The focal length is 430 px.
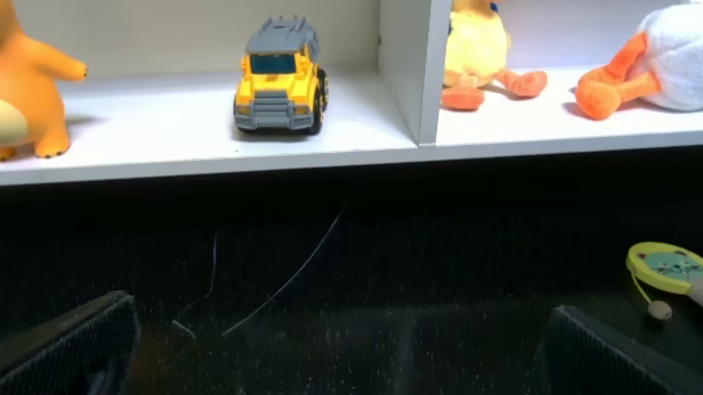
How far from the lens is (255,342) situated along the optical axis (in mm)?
274

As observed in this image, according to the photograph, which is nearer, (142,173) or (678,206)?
(142,173)

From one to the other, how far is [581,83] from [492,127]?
0.093m

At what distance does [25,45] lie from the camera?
0.880 ft

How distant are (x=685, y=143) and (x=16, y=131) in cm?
47.7

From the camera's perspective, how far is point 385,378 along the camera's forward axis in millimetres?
255

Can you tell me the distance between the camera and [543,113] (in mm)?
354

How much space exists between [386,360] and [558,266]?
165mm

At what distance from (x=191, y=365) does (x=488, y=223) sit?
269mm

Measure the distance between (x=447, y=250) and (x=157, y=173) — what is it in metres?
0.233

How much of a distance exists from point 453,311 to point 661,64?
0.783 feet

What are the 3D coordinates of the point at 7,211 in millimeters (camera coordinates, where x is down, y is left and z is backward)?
(14, 347, -399)

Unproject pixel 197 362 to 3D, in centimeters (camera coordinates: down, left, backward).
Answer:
(10.4, 9.7, -25.9)

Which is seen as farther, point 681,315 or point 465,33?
point 465,33

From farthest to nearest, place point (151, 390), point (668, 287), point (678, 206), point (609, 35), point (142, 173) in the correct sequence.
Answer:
point (609, 35) > point (678, 206) > point (668, 287) > point (142, 173) > point (151, 390)

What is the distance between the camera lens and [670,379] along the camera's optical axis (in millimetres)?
68

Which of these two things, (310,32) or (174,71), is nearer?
(310,32)

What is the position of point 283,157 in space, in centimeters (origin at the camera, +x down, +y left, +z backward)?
(-2.8, 4.8, -29.7)

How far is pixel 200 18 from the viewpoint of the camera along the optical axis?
414mm

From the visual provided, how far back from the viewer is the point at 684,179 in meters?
0.442

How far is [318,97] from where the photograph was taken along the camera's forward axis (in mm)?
319

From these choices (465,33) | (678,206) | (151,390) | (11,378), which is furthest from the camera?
(678,206)

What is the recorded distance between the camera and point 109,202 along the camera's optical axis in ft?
1.344
